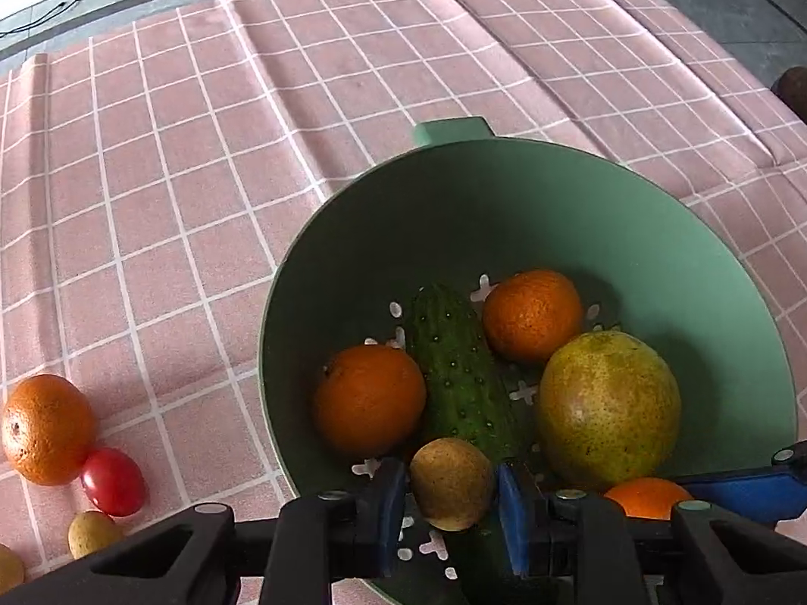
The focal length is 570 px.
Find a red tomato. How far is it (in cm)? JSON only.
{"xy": [115, 486], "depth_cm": 18.8}
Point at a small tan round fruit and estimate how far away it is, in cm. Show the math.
Pixel: (452, 475)
Edges: (451, 438), (451, 531)
Size in pixels = 531 - 438 = 93 px
Actual size: about 2.6 cm
Distance = focal length * actual size / size in pixels = 570 * 2.6 / 93 = 15.9 cm
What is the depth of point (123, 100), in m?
0.310
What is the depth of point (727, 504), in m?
0.162
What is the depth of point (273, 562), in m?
0.078
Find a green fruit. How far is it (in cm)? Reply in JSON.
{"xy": [608, 411], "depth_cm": 19.8}
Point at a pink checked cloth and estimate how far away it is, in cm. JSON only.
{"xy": [98, 219], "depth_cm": 26.5}
